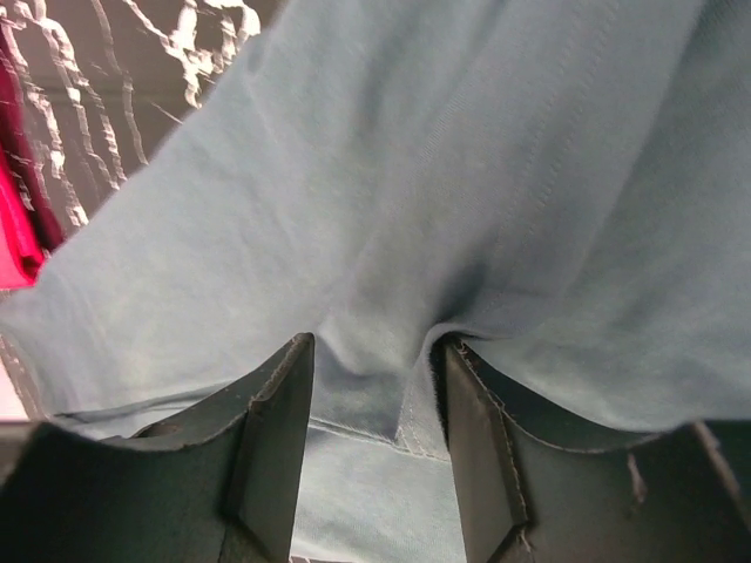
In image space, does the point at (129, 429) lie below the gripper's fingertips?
Yes.
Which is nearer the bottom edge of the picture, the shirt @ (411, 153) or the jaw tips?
The jaw tips are nearer the bottom of the picture than the shirt @ (411, 153).
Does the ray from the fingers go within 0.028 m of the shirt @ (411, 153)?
No
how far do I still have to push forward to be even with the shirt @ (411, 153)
It's 4 cm.
